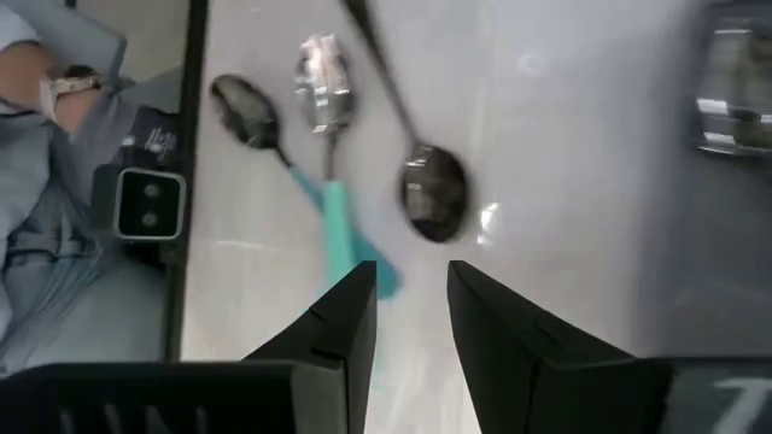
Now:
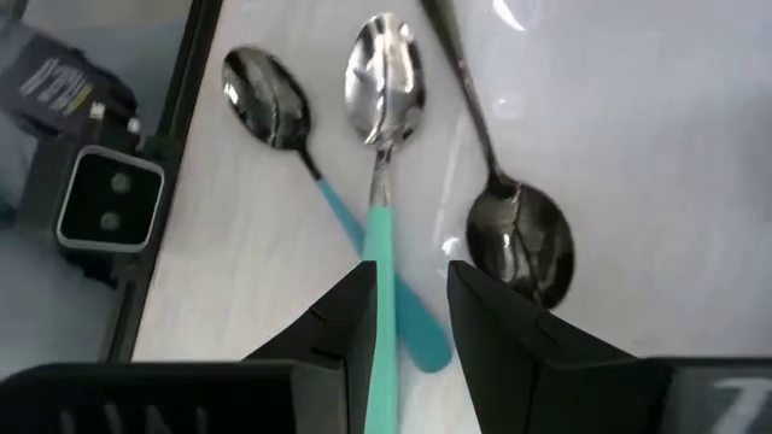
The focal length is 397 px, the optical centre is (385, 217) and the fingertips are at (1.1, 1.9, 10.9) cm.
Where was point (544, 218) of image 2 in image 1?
[448, 171]
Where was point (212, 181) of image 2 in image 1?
[217, 180]
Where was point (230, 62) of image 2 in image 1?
[214, 90]
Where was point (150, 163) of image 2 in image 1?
[170, 173]
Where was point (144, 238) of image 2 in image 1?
[175, 229]
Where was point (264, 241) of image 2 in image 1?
[258, 220]
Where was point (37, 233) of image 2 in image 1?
[103, 232]
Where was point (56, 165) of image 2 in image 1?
[107, 184]
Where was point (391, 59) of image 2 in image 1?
[327, 70]
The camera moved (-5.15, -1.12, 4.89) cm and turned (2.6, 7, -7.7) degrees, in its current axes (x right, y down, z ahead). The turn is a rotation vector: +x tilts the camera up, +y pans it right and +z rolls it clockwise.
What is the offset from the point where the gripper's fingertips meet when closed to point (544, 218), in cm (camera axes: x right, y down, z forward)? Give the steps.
Same point in image 1: (448, 171)
Lens distortion: small
With the camera's turn undone = (448, 171) rotated by (-2.6, -7, 7.7) degrees = (403, 195)
Parallax in x = 403 - 544 = -141 px
Pixels from centre = 403 - 385 = 18 px
Depth = (focal length * move right - pixels from centre * move ahead) / parallax = (397 * (-5.15) - 18 * 4.89) / (-141) = (-2044.55 - 88.02) / (-141) = -2132.57 / (-141) = 15.1 cm
Right of the camera = (x - centre x) * depth / focal length = (544 - 385) * 15.1 / 397 = 6.0 cm
Down from the camera = (y - centre y) * depth / focal length = (218 - 217) * 15.1 / 397 = 0.0 cm
Offset = (right, down, depth) - fingertips = (6.0, 0.0, 15.1) - (1.1, 1.9, 10.9) = (4.9, -1.9, 4.2) cm
Would the fingertips close on that exact spot? no
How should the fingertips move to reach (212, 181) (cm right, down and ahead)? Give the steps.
Same point in image 1: (217, 180)
Lens distortion: small
With the camera's turn undone = (217, 180) rotated by (-2.6, -7, 7.7) degrees = (163, 170)
Parallax in x = 163 - 212 = -49 px
Pixels from centre = 163 - 385 = -222 px
Depth = (focal length * move right - pixels from centre * move ahead) / parallax = (397 * (-5.15) - (-222) * 4.89) / (-49) = (-2044.55 - (-1085.58)) / (-49) = -958.97 / (-49) = 19.6 cm
Right of the camera = (x - centre x) * depth / focal length = (212 - 385) * 19.6 / 397 = -8.5 cm
Down from the camera = (y - centre y) * depth / focal length = (181 - 217) * 19.6 / 397 = -1.8 cm
Offset = (right, down, depth) - fingertips = (-8.5, -1.8, 19.6) - (1.1, 1.9, 10.9) = (-9.6, -3.7, 8.7) cm
Would the fingertips close on that exact spot? no
